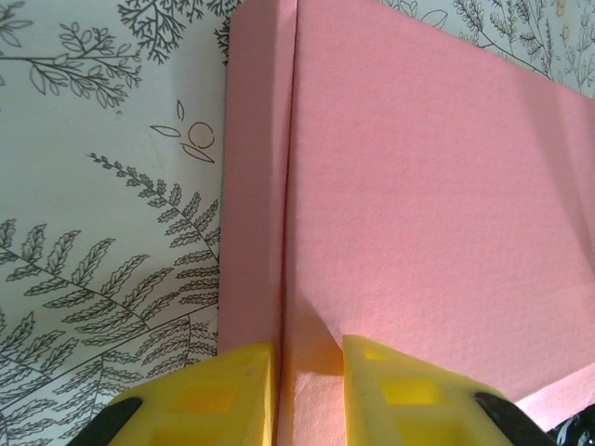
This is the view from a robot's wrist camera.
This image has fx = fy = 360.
Operator: Estimate how far from the lens the point at (461, 37) is. (Unit: centimeters) Reply in plain English.
Robot: Around 16.1 cm.
Operator: Estimate how far from the lens the point at (449, 240) is. (Unit: centimeters) Reply in plain English.
Robot: Around 11.8 cm.
Operator: Estimate how far from the lens the point at (90, 80) is. (Unit: centimeters) Reply in plain English.
Robot: Around 8.4 cm.
Operator: Estimate how far from the lens the point at (111, 377) is. (Unit: centimeters) Reply in plain English.
Robot: Around 9.9 cm.
Operator: Estimate how far from the lens the point at (527, 422) is. (Unit: centimeters) Reply in plain English.
Robot: Around 5.5 cm.
Operator: Estimate how far from the lens the point at (23, 354) is. (Unit: centimeters) Reply in plain English.
Robot: Around 8.6 cm.
Operator: For this image, determine the depth of the point at (271, 146). (Unit: centimeters) Reply in plain English.
Robot: Estimated at 8.4 cm.
Operator: Now find how far the point at (23, 354) is from the point at (527, 422). (Unit: centimeters) Reply in plain English.
Robot: 10.6 cm or so.
